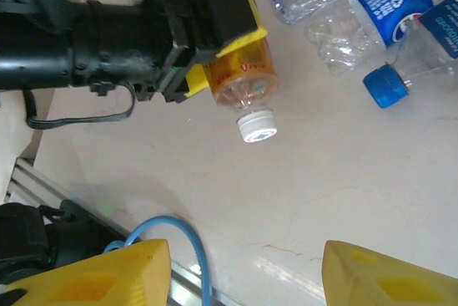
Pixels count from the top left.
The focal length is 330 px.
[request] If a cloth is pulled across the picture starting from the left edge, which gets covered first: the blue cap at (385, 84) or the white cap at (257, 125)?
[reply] the white cap
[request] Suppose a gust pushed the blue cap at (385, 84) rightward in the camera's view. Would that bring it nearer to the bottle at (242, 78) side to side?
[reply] no
